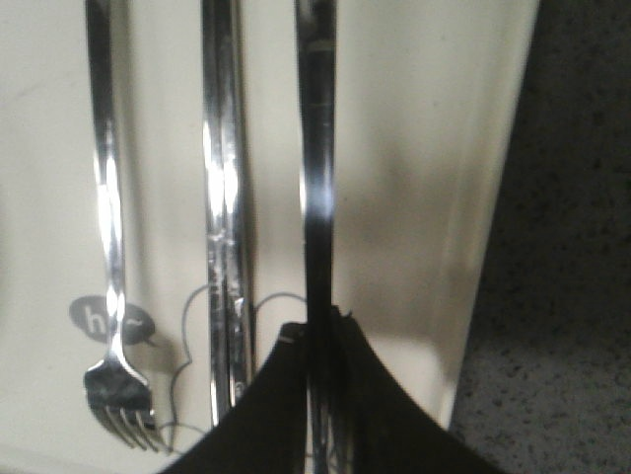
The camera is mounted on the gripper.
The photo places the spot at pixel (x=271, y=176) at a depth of 0.140 m.
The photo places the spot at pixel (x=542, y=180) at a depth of 0.126 m.
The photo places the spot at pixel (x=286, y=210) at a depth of 0.142 m.
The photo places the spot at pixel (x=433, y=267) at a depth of 0.137 m.
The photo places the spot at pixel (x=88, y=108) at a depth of 0.146 m.
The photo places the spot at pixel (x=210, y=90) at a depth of 0.135 m.
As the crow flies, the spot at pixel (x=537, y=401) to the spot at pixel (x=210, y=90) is 0.131 m.
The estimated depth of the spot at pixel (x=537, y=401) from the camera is 0.145 m.
